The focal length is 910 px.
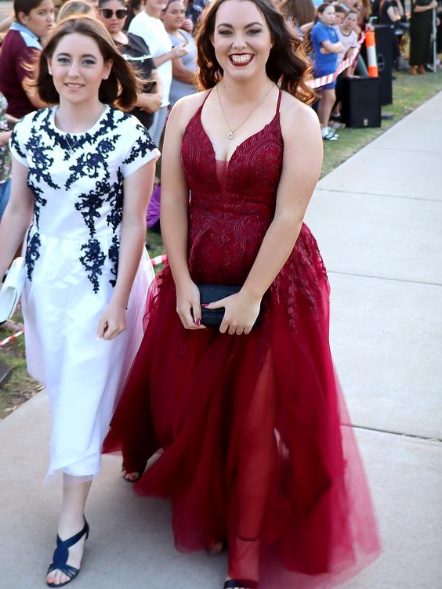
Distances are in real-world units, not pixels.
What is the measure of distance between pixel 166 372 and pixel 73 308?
41 centimetres

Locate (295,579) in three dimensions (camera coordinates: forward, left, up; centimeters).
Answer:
(318, -26, -99)

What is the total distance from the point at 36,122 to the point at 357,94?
9.60 metres

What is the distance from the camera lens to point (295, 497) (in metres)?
3.18

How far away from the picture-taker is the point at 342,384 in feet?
15.7

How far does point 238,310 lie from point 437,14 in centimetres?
1879

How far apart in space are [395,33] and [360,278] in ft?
46.2

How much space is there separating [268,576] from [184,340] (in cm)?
88

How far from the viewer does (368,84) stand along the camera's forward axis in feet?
40.3

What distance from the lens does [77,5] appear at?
16.4 ft

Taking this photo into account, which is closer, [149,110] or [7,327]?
[7,327]

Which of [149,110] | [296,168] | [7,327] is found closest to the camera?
[296,168]

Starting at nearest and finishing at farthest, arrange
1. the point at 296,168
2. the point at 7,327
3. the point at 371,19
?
the point at 296,168
the point at 7,327
the point at 371,19

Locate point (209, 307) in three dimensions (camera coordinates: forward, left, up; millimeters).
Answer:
(3130, 39, -44)

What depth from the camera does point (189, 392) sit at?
10.5ft

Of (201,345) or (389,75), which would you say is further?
(389,75)

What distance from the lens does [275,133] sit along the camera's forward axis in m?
3.03

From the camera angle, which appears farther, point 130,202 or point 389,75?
point 389,75

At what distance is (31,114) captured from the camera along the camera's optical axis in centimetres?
337

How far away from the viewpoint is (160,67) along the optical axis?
7.47 meters

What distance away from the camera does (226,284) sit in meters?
3.23

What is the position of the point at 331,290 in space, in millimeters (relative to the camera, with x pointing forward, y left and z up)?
(6152, -743, 24)

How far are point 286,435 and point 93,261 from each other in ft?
2.99
